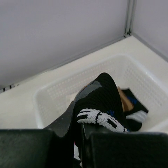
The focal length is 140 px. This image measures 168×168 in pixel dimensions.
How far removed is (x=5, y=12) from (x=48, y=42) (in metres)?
0.188

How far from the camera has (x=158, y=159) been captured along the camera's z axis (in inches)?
1.21

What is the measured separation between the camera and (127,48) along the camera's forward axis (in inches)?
24.58

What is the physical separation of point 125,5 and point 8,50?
54.5cm

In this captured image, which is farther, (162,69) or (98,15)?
(98,15)

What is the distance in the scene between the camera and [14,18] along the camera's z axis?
0.468m

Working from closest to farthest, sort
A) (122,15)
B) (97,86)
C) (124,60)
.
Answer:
1. (97,86)
2. (124,60)
3. (122,15)

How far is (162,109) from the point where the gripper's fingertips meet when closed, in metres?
0.320

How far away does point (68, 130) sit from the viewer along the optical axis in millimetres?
74

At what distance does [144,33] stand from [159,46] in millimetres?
101

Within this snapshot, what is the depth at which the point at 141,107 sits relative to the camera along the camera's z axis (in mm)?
394

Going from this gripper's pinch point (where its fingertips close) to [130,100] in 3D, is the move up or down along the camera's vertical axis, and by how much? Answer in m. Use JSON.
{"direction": "down", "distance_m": 0.027}

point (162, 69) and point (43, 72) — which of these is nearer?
point (162, 69)

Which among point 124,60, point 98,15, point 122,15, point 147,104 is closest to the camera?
point 147,104

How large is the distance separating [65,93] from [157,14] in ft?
1.545

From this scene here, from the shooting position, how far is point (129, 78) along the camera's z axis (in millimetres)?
474

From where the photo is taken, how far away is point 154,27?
58.1cm

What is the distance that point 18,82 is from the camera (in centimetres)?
63.4

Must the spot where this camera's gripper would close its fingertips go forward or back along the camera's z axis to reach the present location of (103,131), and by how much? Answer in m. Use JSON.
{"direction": "back", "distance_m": 0.073}

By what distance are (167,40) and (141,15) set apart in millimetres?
168

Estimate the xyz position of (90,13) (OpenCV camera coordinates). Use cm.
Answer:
(2.9, -29.7, 57.6)

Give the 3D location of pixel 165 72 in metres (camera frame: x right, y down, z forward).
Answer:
(0.308, -0.044, 0.522)

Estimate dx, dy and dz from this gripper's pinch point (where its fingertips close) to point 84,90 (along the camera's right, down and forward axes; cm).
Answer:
(0.8, -1.5, -1.9)

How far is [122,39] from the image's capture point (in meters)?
0.704

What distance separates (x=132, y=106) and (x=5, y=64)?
1.724ft

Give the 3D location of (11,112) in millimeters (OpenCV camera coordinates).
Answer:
(-269, 107, 498)

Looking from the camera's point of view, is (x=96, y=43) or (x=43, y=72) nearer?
(x=43, y=72)
